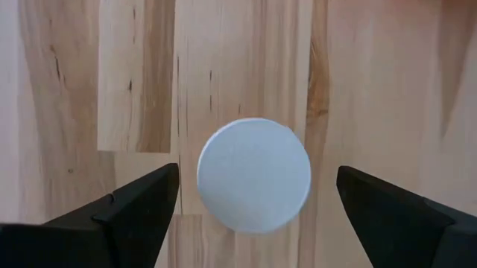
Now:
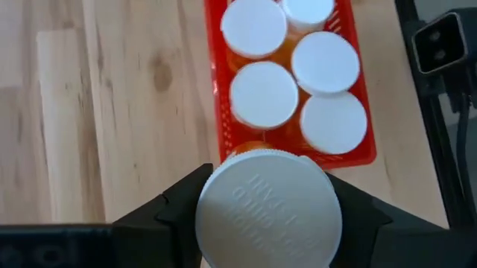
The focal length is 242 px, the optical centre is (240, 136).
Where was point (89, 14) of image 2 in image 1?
out of view
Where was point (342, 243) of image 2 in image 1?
on the gripper
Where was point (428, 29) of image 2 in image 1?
out of view
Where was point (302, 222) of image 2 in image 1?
moved
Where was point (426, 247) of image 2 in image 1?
on the gripper
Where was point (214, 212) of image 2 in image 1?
moved
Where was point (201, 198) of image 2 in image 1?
on the gripper
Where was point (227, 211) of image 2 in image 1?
moved
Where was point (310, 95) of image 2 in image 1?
out of view
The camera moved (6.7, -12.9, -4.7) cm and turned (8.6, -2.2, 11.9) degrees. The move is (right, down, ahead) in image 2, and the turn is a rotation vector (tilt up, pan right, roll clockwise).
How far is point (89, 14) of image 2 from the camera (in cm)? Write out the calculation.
Match in image 1: out of view, so can't triangulate
Depth ≈ 22.8 cm
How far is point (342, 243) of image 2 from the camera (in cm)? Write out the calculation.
Match in image 1: it moves with the camera, so can't triangulate
Depth ≈ 7.6 cm
